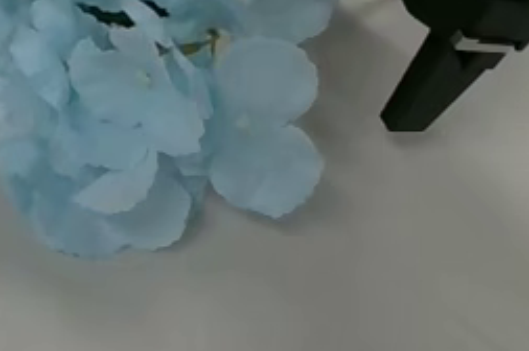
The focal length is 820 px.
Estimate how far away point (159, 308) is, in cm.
29.1
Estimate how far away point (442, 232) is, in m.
0.346
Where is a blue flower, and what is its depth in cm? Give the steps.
Location: (254, 155)
Endpoints: (261, 213), (273, 40)
Span in pixels = sqrt((273 - 261)^2 + (213 - 40)^2) = 173 px
True span: about 6.3 cm
Depth = focal length * true span / span in pixels = 820 * 6.3 / 173 = 29.9 cm
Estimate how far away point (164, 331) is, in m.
0.287
